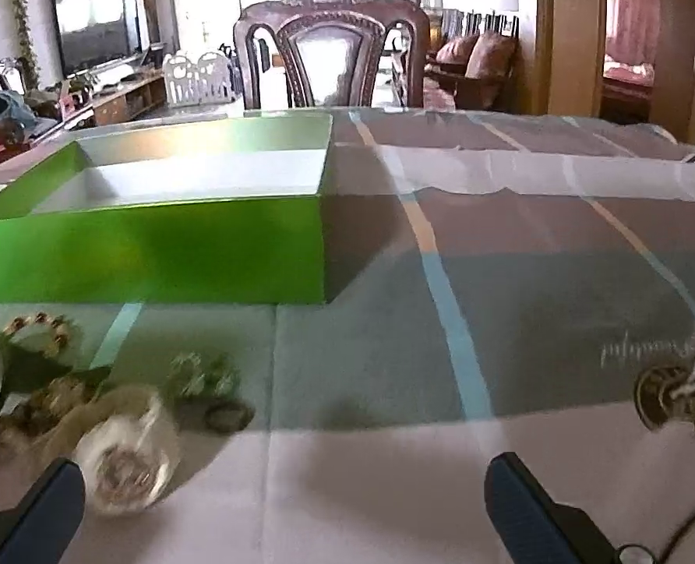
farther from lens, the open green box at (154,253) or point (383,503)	the open green box at (154,253)
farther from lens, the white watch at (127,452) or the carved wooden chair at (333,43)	the carved wooden chair
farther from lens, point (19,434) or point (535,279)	point (535,279)
